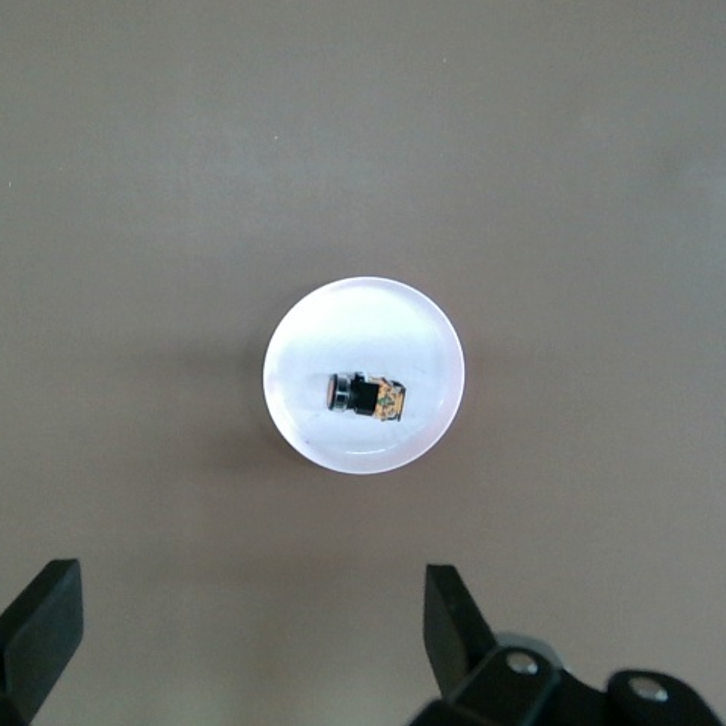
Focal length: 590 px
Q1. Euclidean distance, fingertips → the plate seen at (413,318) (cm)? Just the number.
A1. 40.9

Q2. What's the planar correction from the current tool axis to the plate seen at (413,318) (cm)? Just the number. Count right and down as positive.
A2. (12.2, -5.9)

